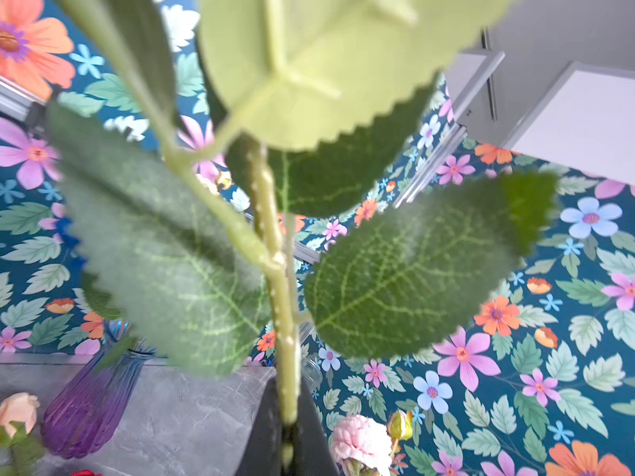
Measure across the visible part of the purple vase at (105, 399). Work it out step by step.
Physical span ≈ 9.5 cm
Endpoints: (74, 378), (123, 412)
Span in pixels = √((123 - 74)² + (412 - 378)²) = 60 px
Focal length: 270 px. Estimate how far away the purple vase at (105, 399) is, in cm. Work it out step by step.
Distance = focal length × physical span / span in pixels = 270 × 9.5 / 60 = 42.8 cm
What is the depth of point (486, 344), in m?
0.63
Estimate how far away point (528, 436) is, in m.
0.55
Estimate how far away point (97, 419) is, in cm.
40.8
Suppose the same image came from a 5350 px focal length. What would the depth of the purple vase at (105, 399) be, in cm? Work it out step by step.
Distance = focal length × physical span / span in pixels = 5350 × 9.5 / 60 = 847.1 cm
